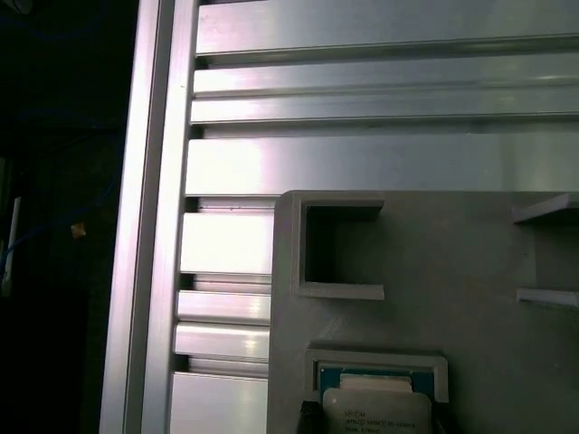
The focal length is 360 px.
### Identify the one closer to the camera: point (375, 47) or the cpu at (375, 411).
The cpu at (375, 411).

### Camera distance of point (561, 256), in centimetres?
Around 15.4 cm.

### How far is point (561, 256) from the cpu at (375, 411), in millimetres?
Around 104 mm.

